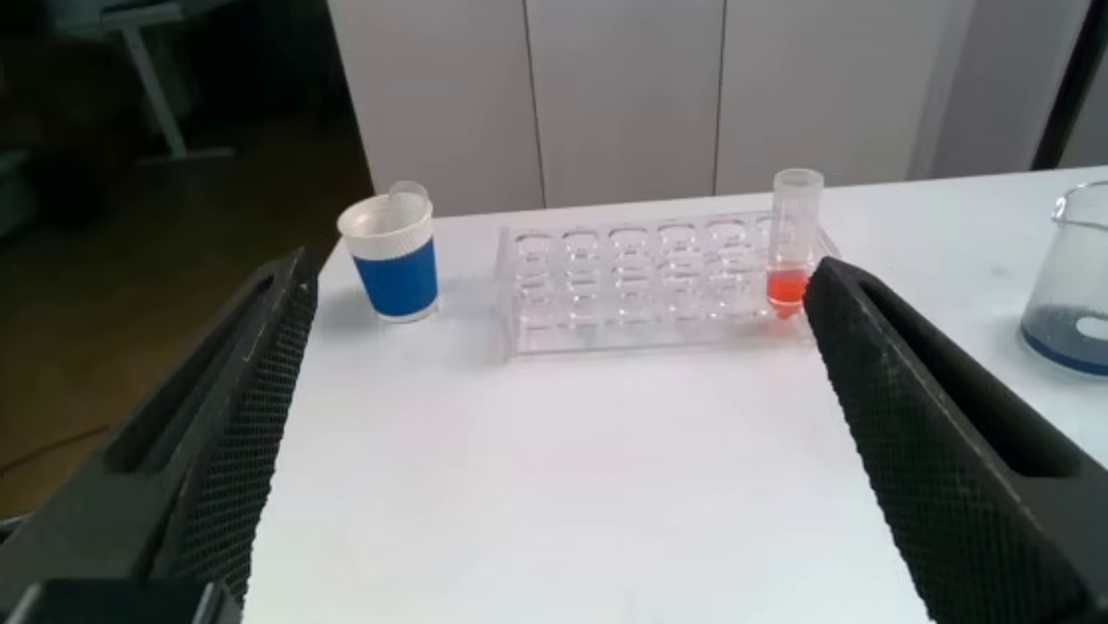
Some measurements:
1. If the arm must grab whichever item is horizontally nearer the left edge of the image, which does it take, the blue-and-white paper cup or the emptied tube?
the blue-and-white paper cup
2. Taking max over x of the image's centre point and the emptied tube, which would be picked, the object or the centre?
the object
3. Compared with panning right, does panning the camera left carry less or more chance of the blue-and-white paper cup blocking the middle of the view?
more
